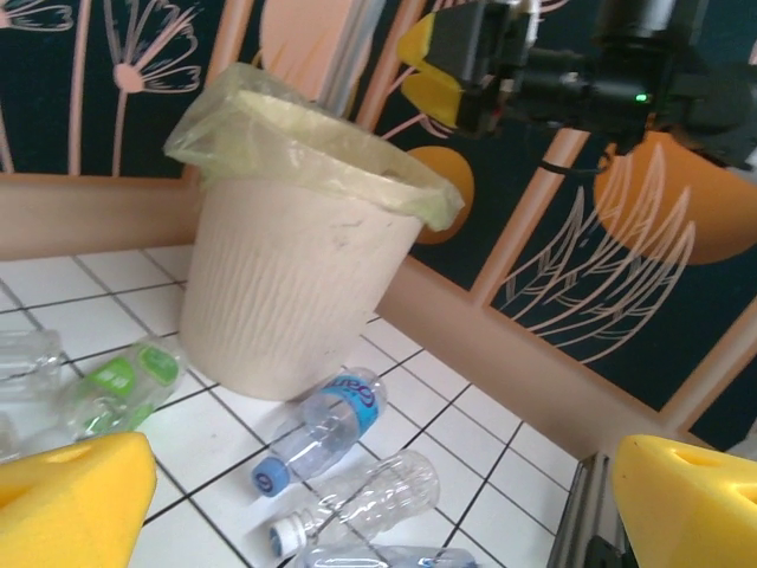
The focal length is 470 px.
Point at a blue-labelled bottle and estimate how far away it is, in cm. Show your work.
Position in the image: (332, 419)
Edges: (295, 412), (342, 456)
Size in pixels = √((342 − 295)² + (456 − 412)²) = 64 px
Actual size ≈ 6.6 cm
Depth = focal length × actual size ÷ size in pixels = 470 × 6.6 ÷ 64 = 48.5 cm
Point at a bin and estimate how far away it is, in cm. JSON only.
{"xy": [316, 207], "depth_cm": 43.5}
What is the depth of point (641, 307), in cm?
70.5
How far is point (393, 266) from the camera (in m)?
0.522
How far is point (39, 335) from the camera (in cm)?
49.4
